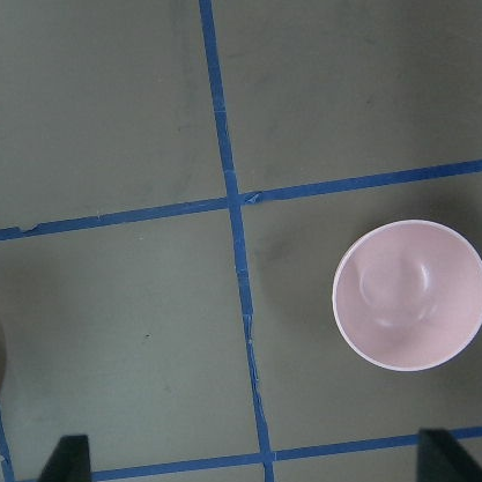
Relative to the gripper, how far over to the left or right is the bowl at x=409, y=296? 0.155 m to the right.
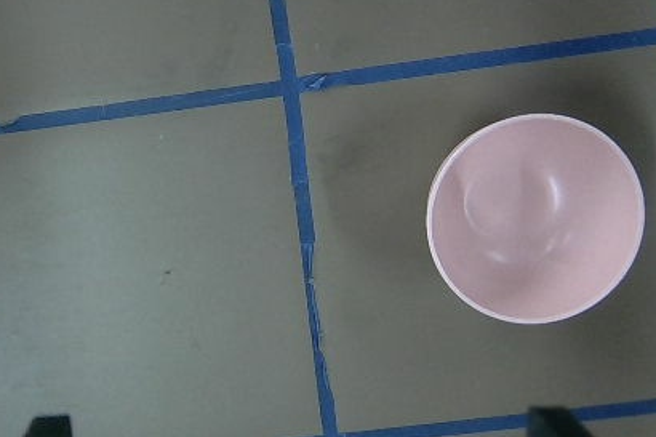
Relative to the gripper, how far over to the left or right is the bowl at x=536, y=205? 0.167 m to the right.
